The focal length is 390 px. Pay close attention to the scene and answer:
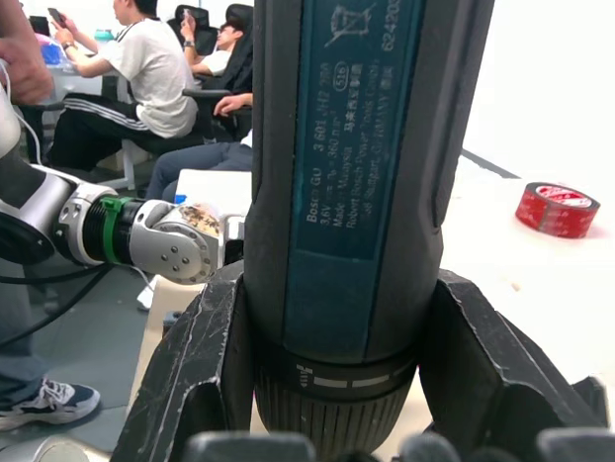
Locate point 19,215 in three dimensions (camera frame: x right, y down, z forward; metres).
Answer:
(-0.212, -0.012, 0.282)

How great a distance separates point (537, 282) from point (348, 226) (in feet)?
1.610

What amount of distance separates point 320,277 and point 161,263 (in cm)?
25.9

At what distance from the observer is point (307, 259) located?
64 mm

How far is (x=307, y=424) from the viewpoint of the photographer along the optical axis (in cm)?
8.0

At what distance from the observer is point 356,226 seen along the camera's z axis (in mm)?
60

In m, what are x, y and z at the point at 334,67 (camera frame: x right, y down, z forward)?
(0.004, -0.023, 0.055)

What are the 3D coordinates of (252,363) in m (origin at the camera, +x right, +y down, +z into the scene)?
(-0.011, 0.027, 0.078)

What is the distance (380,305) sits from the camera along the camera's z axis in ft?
0.215

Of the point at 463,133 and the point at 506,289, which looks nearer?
the point at 463,133

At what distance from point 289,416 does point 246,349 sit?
20 mm

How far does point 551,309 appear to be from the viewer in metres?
0.417

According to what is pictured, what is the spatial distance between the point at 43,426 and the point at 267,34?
1.282 metres

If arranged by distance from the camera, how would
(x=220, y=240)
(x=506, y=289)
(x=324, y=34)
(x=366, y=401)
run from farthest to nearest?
(x=506, y=289), (x=220, y=240), (x=366, y=401), (x=324, y=34)

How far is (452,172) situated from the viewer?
0.062 m

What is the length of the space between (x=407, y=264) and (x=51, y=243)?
1.044 ft

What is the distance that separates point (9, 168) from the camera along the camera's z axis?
10.85 inches

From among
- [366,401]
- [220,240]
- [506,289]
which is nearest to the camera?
[366,401]

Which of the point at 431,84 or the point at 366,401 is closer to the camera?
the point at 431,84

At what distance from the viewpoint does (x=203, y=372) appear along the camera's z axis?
57 mm

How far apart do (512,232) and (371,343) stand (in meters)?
0.605

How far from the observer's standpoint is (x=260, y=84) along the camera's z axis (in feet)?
0.200
